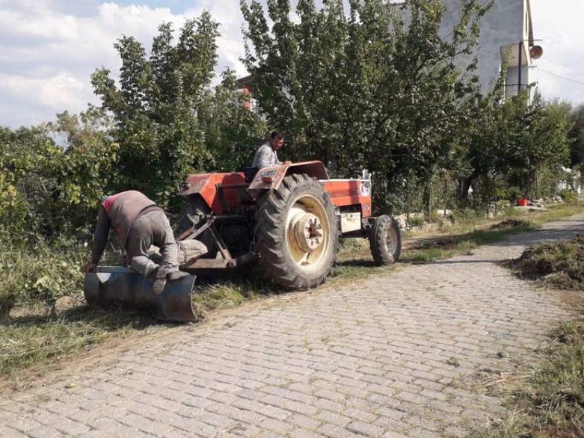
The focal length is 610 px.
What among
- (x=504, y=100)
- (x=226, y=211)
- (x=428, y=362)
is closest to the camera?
(x=428, y=362)

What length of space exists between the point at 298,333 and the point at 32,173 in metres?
4.80

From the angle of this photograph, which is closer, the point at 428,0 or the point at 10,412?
the point at 10,412

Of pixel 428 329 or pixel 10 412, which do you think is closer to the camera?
pixel 10 412

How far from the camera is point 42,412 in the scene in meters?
3.99

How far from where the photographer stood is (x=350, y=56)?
39.6 ft

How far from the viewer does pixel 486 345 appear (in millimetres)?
5225

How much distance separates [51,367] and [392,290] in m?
4.34

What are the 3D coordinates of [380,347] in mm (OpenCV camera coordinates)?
(761, 1107, 5261)

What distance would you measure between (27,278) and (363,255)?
6044 millimetres

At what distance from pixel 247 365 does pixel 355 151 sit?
825 cm

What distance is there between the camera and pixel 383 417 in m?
3.78

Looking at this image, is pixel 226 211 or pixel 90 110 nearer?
pixel 226 211

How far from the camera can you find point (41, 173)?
8435 mm

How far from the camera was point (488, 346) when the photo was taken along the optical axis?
5202 millimetres

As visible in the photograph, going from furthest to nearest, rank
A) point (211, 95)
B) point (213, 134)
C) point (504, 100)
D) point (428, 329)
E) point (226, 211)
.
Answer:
point (504, 100), point (211, 95), point (213, 134), point (226, 211), point (428, 329)

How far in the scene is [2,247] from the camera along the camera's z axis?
7805mm

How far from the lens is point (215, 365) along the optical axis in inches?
192

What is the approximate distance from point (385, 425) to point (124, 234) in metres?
3.39

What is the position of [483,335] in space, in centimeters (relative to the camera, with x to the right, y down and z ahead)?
(173, 106, 554)

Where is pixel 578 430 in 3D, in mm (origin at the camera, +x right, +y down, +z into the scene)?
(1625, 1200, 3479)

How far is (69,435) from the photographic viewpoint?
3637mm

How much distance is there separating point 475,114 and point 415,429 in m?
12.1
